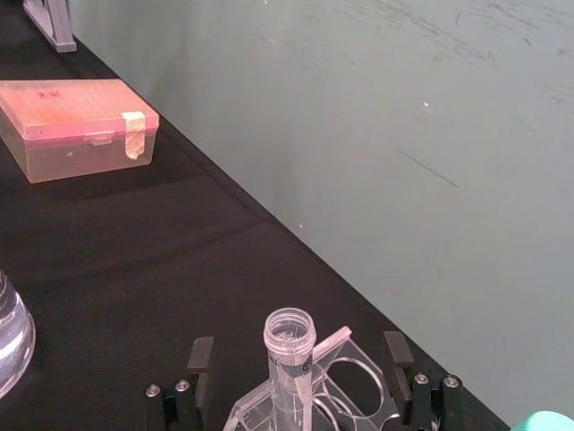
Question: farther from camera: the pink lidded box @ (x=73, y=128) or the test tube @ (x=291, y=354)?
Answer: the pink lidded box

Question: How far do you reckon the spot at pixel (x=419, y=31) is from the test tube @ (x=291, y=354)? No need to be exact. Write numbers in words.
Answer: five hundred ninety-nine millimetres

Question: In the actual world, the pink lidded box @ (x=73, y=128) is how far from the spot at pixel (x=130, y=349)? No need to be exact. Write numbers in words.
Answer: one hundred eighty-nine millimetres

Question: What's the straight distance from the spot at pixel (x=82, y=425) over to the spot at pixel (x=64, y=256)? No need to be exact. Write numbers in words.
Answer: one hundred twenty-five millimetres

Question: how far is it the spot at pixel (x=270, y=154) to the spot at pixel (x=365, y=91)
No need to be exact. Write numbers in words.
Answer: two hundred seventy-one millimetres

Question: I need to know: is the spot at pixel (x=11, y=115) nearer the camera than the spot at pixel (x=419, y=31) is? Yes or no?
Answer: yes

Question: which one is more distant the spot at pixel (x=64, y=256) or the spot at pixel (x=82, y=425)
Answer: the spot at pixel (x=64, y=256)

